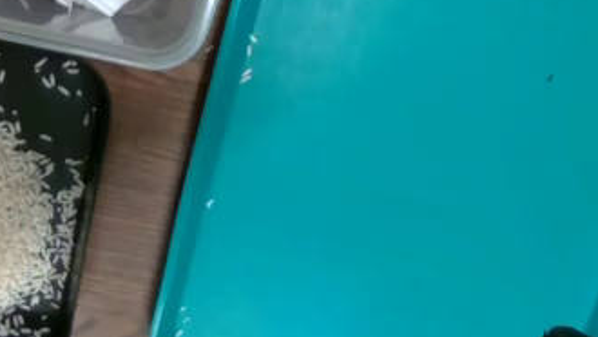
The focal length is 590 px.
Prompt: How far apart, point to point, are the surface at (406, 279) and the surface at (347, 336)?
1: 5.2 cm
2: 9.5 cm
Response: 1

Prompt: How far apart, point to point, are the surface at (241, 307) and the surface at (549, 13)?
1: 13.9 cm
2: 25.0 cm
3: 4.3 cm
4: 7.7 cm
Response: 2

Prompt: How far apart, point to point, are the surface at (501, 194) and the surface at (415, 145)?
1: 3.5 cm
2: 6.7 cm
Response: 2

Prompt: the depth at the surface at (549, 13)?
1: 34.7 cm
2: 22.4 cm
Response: 1

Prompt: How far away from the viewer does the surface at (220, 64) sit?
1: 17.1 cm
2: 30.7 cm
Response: 2

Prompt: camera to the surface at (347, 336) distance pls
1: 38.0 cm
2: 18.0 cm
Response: 1

